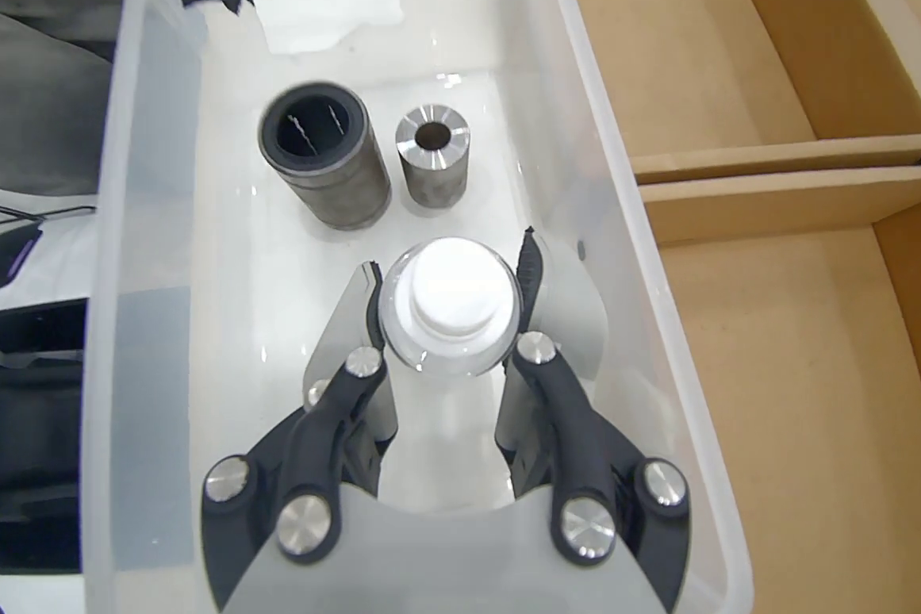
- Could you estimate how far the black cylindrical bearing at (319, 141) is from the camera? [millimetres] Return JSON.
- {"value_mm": 207}
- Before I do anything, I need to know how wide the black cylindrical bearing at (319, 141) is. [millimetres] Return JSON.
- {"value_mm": 48}
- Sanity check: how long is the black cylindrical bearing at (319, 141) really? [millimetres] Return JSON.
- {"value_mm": 78}
